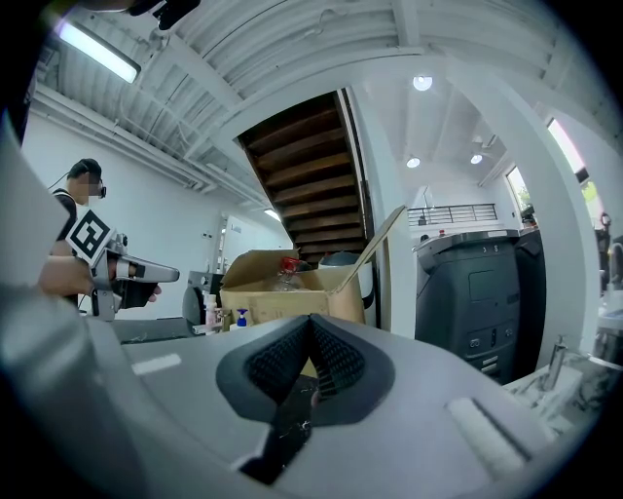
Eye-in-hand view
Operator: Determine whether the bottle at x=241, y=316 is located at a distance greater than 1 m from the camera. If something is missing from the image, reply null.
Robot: no
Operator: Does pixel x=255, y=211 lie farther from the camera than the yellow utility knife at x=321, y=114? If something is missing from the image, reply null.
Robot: null
